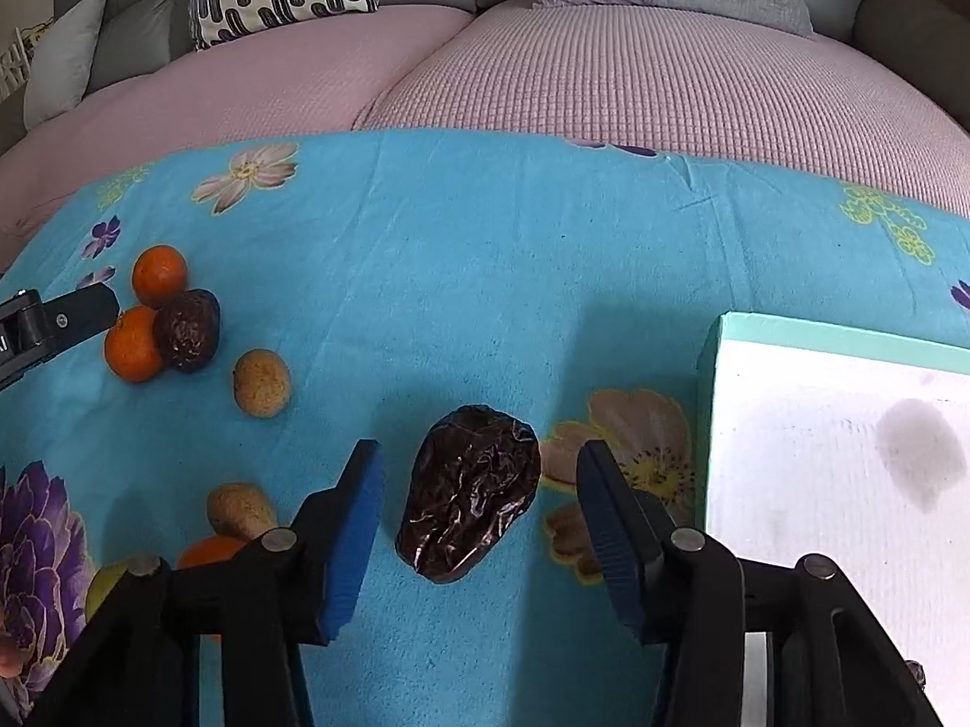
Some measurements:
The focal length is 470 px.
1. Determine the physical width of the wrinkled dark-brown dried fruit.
33 mm.
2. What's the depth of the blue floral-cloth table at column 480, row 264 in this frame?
207 mm.
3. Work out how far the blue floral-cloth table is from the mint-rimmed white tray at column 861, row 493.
185 mm.
